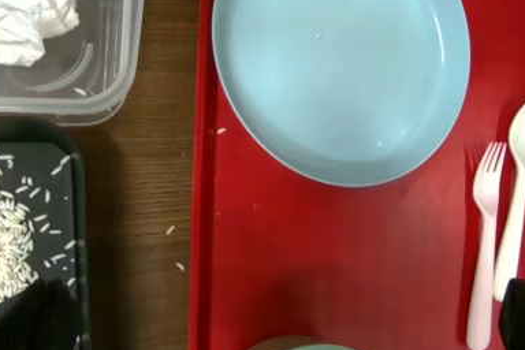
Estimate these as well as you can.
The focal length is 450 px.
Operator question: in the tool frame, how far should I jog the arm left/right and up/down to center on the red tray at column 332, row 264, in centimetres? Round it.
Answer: The sideways and vertical offset from the gripper's axis to the red tray at column 332, row 264 is 3 centimetres to the right and 13 centimetres down.
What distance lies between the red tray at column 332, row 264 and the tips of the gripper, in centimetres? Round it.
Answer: The red tray at column 332, row 264 is 21 centimetres away.
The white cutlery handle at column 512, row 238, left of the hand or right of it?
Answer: It's right for the white cutlery handle at column 512, row 238.
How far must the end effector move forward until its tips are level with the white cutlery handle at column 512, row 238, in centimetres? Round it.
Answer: About 20 centimetres, forward only.
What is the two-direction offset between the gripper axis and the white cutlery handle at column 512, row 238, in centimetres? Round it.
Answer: It's 17 centimetres to the right and 14 centimetres down.
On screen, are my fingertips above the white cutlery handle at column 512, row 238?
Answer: No.
